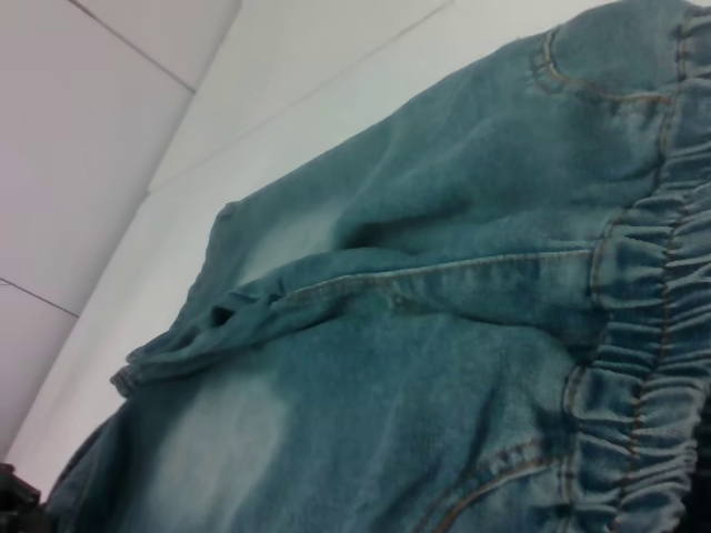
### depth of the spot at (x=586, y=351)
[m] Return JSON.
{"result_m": 0.242}

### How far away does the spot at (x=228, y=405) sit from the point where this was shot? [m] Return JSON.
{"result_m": 0.447}

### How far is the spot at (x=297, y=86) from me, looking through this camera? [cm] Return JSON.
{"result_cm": 69.7}

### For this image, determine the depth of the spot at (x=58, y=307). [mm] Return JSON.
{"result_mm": 909}

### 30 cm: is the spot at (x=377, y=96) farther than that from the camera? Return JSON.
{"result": true}

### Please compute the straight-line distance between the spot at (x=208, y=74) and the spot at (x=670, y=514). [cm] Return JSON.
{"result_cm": 99.6}

